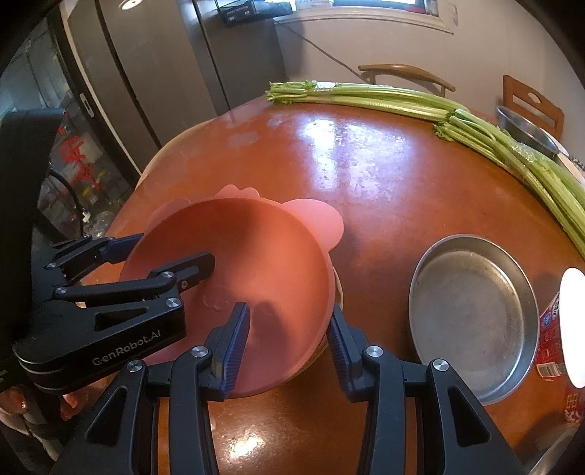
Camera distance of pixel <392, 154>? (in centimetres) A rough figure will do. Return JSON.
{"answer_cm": 26}
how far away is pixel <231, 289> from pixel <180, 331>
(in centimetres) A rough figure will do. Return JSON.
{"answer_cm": 6}
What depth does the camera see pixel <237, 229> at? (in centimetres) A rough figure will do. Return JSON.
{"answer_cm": 16}
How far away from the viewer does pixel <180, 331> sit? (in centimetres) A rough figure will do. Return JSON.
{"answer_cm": 9}
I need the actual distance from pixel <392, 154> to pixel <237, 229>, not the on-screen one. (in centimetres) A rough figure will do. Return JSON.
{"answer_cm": 23}
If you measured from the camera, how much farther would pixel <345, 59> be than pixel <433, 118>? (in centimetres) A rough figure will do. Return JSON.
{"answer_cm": 56}
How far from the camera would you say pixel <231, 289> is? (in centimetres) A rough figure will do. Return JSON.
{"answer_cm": 15}
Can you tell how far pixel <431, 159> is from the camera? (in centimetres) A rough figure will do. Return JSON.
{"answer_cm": 24}
